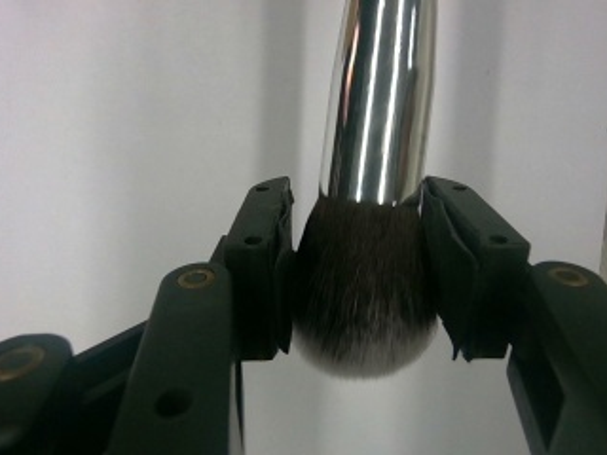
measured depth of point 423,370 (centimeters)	18.8
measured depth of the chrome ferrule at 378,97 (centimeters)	9.2
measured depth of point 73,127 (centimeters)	19.1
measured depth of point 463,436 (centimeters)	18.9
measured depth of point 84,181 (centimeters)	19.3
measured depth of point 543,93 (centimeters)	17.6
